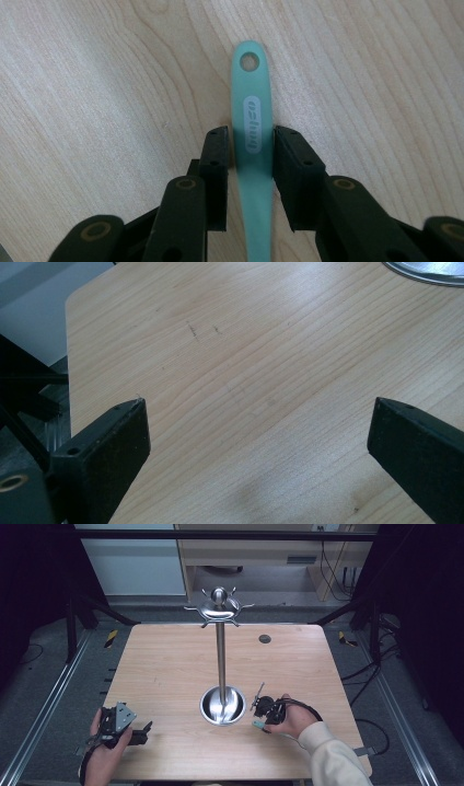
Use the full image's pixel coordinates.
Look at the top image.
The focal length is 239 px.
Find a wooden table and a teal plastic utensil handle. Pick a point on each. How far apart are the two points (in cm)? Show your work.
Wooden table: pixel (98, 82), depth ~ 10.6 cm
Teal plastic utensil handle: pixel (250, 82), depth ~ 10.1 cm
Offset in the image plane ~ 6.8 cm
Depth offset = 10.6 - 10.1 = 0.5 cm
Straight-line distance = sqrt(offset in the image plane**2 + depth offset**2) = sqrt(6.8**2 + 0.5**2) = 6.8 cm
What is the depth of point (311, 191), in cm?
7.1
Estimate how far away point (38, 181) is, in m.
0.12
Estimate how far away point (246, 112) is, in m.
0.09
